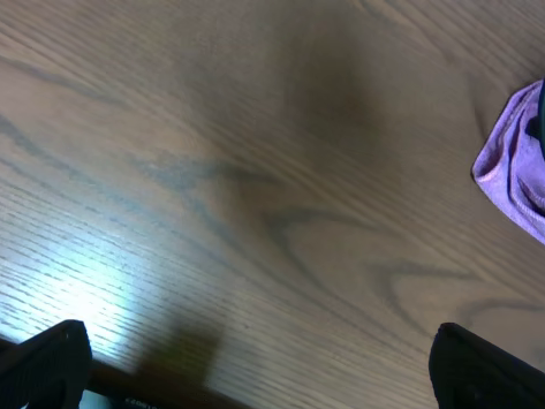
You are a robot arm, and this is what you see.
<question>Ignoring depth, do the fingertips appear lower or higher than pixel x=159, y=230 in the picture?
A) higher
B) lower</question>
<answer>B)</answer>
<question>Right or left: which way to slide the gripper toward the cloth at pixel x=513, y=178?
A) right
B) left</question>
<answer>A)</answer>
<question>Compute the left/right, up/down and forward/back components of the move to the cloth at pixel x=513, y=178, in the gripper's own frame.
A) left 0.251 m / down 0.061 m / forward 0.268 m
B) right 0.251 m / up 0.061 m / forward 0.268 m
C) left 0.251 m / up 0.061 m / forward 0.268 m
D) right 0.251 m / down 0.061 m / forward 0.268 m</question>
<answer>D)</answer>
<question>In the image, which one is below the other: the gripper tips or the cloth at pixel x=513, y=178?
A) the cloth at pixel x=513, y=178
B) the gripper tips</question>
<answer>B)</answer>
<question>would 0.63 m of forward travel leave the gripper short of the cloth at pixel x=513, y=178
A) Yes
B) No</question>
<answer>B)</answer>
